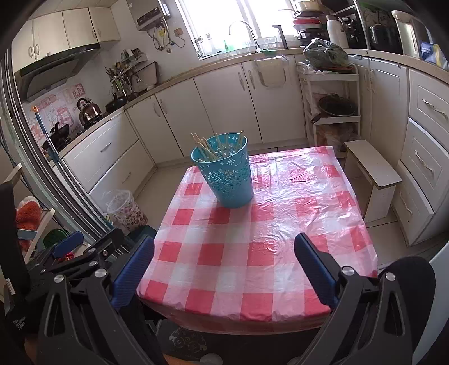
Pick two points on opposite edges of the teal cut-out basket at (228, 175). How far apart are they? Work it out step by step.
True size ≈ 19.2 cm
Edges: (211, 137), (251, 199)
Size in pixels = √((251 − 211)² + (199 − 137)²) = 74 px
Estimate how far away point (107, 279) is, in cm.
6.4
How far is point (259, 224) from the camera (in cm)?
38.7
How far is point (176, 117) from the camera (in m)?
1.330
